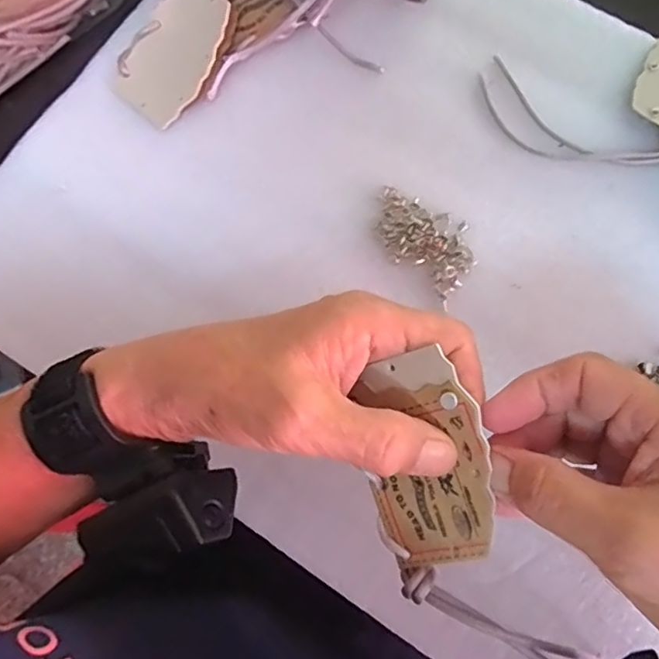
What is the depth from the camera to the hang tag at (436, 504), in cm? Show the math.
Edges: (405, 352), (452, 563)
Actual size across the view ≈ 8.5 cm
Size in pixels = √((452 − 405)² + (563 − 352)²) = 216 px
Focal length ≈ 560 px
Distance = focal length × actual size ÷ size in pixels = 560 × 8.5 ÷ 216 = 22.0 cm
